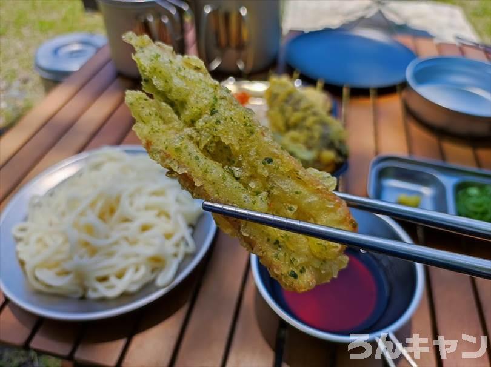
What's the distance to the round metal dish located at 393,274 from the camera position in cm? No need to be exact. Leave out the unit. Answer: 44
Need depth of point 235,228 from the camera. I need it in cm. No need to be exact. Leave out the unit. Answer: 35
how far is the round metal dish located at 393,274 from the blue enamel plate located at 350,58 in real life
I need it in cm. No need to be exact. Leave out the unit. Answer: 36
Measure how far the metal chopstick located at 422,216 and the white udon noodle located at 107,228 are from each other. I need it in cm. No need to be exact. Leave out the unit. Answer: 26
Work out how far the stainless steel lid located at 66,54 is from the camera's viewpoint. I need it in cm. No need to be exact. Leave out the unit. Answer: 85
Estimate the distance between the camera and the metal chopstick located at 422,216. I need it in cm. No need to be exact. Leave out the unit. Answer: 34
How far back from the lens is point 395,59 in cm? No need to be exact. Leave out the unit. Answer: 72
